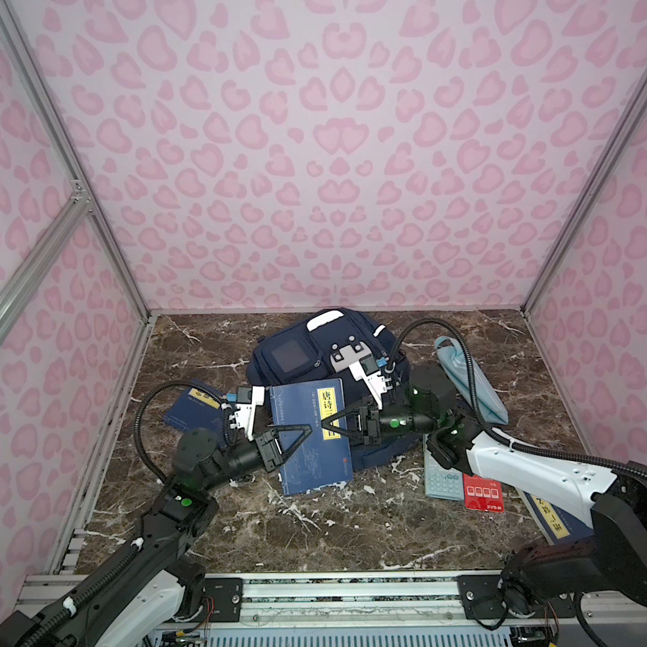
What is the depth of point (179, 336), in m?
1.177
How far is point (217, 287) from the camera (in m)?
1.202
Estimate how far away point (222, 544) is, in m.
0.818
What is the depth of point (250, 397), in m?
0.680
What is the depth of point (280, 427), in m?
0.694
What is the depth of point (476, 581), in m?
0.767
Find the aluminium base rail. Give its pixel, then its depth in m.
(433, 597), 0.763 m
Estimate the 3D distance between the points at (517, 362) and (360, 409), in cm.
63.4
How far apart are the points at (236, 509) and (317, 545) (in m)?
0.184
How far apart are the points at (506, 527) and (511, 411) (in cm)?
28.7
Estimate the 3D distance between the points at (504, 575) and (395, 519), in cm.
22.6
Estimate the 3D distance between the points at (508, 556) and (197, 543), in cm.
58.9
